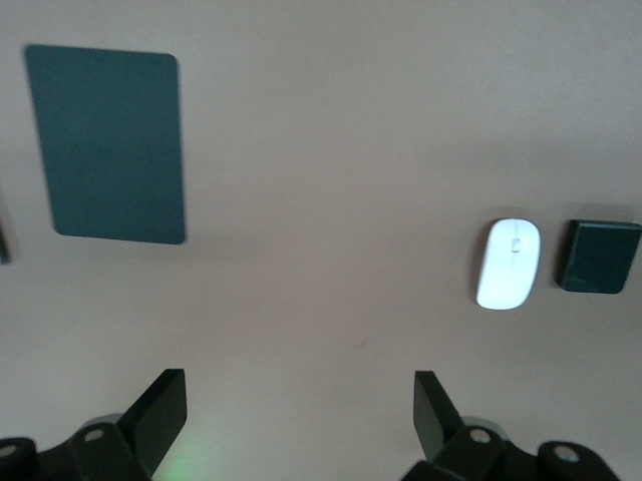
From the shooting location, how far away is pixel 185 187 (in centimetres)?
44.2

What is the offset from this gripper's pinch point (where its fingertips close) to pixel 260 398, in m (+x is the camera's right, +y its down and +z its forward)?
(-0.079, 0.151, 0.375)

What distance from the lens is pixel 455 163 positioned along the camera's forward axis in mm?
422

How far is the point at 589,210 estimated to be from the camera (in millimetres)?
432

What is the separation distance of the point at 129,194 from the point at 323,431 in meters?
0.409

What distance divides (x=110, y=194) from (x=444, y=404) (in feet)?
1.460

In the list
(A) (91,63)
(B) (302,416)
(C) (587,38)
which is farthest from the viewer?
(B) (302,416)

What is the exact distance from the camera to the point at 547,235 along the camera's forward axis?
0.444 meters

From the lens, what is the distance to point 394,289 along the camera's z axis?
47.4 centimetres

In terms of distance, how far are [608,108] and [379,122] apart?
0.769ft

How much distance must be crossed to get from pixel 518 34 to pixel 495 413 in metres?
0.466

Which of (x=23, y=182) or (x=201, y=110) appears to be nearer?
(x=201, y=110)

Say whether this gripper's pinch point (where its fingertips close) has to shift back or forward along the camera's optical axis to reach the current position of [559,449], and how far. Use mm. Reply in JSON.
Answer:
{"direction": "back", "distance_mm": 66}

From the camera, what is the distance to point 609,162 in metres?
0.414

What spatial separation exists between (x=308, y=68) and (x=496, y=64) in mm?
189

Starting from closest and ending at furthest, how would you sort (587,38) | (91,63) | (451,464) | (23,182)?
(451,464) → (587,38) → (91,63) → (23,182)

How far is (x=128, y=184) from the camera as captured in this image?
44.3cm

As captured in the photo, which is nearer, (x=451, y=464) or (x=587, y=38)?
(x=451, y=464)

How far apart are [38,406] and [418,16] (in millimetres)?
708

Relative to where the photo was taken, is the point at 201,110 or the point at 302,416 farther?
the point at 302,416

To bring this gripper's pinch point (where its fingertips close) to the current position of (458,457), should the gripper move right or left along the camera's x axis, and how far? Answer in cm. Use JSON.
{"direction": "right", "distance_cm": 4.4}

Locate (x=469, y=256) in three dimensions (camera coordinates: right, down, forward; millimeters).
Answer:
(171, 13, 456)

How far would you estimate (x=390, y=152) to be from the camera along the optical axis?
0.421m

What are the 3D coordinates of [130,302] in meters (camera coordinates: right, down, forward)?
(-0.248, 0.074, 0.496)

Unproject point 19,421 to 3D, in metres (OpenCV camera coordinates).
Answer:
(-0.451, 0.262, 0.572)

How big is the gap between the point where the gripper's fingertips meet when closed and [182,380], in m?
0.048

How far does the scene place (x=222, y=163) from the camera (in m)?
0.432
